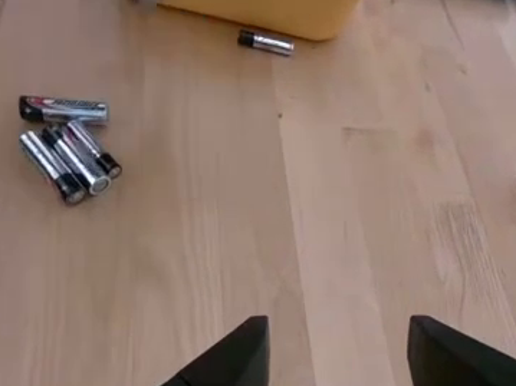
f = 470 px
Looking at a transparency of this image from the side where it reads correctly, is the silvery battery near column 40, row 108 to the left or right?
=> Left
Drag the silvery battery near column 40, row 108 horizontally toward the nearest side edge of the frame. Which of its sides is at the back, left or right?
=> Right
